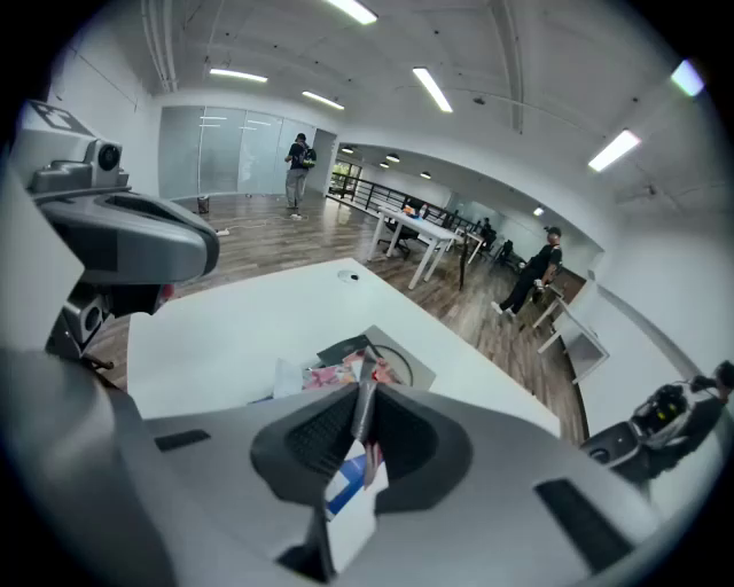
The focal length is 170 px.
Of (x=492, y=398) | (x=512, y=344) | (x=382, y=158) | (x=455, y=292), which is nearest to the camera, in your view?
(x=492, y=398)

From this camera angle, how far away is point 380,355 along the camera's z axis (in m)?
0.216

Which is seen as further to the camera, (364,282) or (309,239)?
(309,239)

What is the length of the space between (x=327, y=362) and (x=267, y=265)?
1.855 m

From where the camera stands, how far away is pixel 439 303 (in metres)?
2.023

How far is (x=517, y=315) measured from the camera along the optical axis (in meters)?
2.611

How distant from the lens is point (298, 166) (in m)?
2.740

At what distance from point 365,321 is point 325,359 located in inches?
7.45

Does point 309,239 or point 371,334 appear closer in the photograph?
point 371,334

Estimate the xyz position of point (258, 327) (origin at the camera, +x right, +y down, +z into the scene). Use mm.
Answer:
(-189, 51, 267)

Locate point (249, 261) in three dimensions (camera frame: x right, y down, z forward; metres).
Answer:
(-1.271, -0.381, 1.620)

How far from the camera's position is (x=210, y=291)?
0.926 feet

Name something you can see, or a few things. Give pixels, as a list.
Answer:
- small packet [350,486]

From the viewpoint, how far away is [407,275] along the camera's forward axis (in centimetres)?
233.7

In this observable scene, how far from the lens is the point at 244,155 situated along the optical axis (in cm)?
309.2

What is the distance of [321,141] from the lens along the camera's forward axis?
13.936 feet

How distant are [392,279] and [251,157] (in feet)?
15.999

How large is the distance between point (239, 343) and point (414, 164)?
19.898ft
